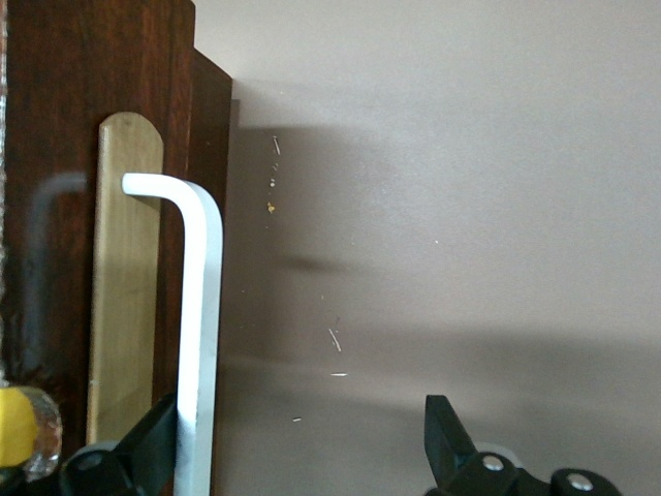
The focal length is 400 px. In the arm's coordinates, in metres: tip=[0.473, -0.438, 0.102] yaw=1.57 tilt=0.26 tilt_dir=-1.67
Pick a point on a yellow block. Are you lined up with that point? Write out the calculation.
Yellow block: at (16, 426)
Spot straight below the gripper: (361, 333)
Gap right in the image ≈ -0.071 m
Gap up in the image ≈ 0.014 m, ignoring height (the point only appears below the landing spot because of the viewpoint)
Image right, in the arm's axes = (cos(yaw), sin(yaw)) = (cos(1.57), sin(1.57)) = (0.001, 1.000)
Image up, in the arm's axes = (-sin(yaw), cos(yaw)) = (-1.000, 0.001)
Move = gap right × image right + gap up × image up = -0.071 × (0.001, 1.000) + 0.014 × (-1.000, 0.001) = (-0.014, -0.071) m
New position = tip + move = (0.473, -0.438) + (-0.014, -0.071) = (0.459, -0.509) m
Length of the move = √((-0.014)² + (-0.071)²) = 0.072 m
Lined up (within 0.02 m)? 0.072 ≥ 0.02, so no
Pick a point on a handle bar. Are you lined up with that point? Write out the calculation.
Handle bar: at (201, 332)
Spot straight below the gripper: (361, 333)
Gap right in the image ≈ -0.024 m
Gap up in the image ≈ 0.038 m
Image right, in the arm's axes = (cos(yaw), sin(yaw)) = (cos(1.57), sin(1.57)) = (0.001, 1.000)
Image up, in the arm's axes = (-sin(yaw), cos(yaw)) = (-1.000, 0.001)
Move = gap right × image right + gap up × image up = -0.024 × (0.001, 1.000) + 0.038 × (-1.000, 0.001) = (-0.038, -0.024) m
New position = tip + move = (0.473, -0.438) + (-0.038, -0.024) = (0.435, -0.462) m
Length of the move = √((-0.038)² + (-0.024)²) = 0.045 m
Lined up (within 0.02 m)? 0.045 ≥ 0.02, so no
